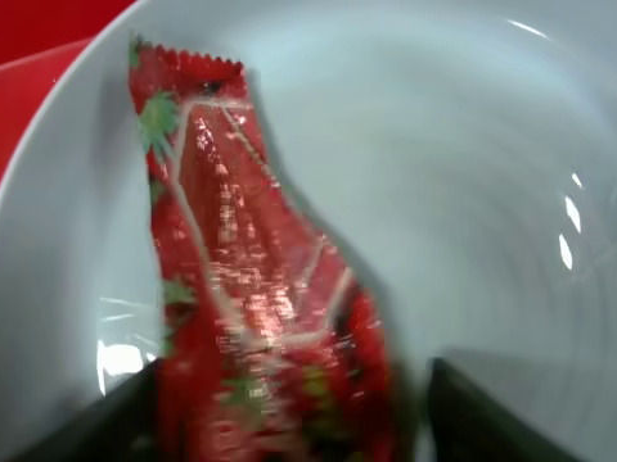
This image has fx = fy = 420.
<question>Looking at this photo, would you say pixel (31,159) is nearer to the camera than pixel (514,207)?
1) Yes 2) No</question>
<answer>1) Yes</answer>
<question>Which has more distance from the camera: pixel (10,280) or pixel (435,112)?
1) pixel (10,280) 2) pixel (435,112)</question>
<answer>2) pixel (435,112)</answer>
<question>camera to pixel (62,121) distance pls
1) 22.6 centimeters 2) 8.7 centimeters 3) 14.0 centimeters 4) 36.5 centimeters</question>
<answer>2) 8.7 centimeters</answer>
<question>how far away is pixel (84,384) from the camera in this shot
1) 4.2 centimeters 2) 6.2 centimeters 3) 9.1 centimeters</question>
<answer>3) 9.1 centimeters</answer>
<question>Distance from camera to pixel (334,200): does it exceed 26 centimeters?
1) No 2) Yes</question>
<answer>1) No</answer>
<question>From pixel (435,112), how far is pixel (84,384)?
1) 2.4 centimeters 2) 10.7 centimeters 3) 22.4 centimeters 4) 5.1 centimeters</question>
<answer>2) 10.7 centimeters</answer>
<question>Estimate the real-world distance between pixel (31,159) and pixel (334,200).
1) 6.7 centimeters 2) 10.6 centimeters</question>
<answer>1) 6.7 centimeters</answer>
